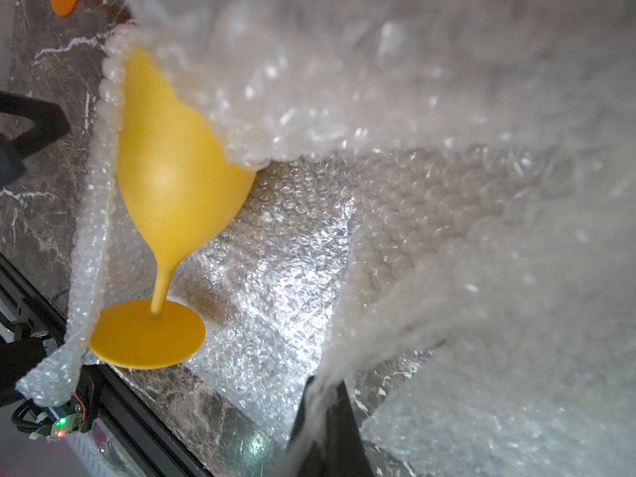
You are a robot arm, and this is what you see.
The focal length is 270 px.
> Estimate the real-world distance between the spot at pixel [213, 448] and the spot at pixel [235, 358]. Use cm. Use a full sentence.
distance from the spot at pixel [213, 448] to the spot at pixel [235, 358] is roughly 8.6 cm
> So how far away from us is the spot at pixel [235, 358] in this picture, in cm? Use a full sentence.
Measured from the camera, the spot at pixel [235, 358] is 22.1 cm away.
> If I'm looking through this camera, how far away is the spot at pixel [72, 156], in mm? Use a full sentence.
The spot at pixel [72, 156] sits 327 mm from the camera.
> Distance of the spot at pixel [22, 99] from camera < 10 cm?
No.
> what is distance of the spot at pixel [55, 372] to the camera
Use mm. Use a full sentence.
The distance from the camera to the spot at pixel [55, 372] is 168 mm.
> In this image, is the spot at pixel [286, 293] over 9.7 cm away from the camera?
Yes.
